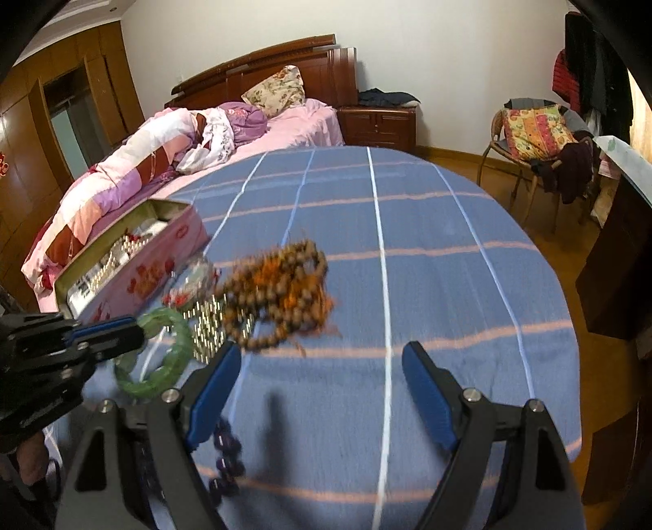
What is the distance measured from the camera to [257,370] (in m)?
0.149

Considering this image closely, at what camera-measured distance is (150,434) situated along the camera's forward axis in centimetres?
4.9

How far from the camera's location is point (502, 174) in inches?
56.44

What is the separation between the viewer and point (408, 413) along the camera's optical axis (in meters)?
0.114

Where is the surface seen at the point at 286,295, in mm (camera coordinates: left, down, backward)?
(22, 12, -172)

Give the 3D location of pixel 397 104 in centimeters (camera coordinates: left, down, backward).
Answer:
(-52.9, -115.3, -129.7)

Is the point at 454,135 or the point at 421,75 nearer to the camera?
the point at 421,75

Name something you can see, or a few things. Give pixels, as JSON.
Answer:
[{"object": "wardrobe", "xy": [37, 135]}]

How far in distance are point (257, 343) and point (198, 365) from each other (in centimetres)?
4.8

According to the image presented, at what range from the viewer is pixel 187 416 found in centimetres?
6.1

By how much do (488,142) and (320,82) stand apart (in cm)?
138.2

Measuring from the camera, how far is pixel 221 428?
0.395ft

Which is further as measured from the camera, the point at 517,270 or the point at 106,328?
the point at 517,270

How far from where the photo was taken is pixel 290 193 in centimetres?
29.6

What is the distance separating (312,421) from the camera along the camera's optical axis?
12.2 cm

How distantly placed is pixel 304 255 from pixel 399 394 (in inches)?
4.70

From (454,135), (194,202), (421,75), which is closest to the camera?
(194,202)

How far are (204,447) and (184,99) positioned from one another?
2.746 metres
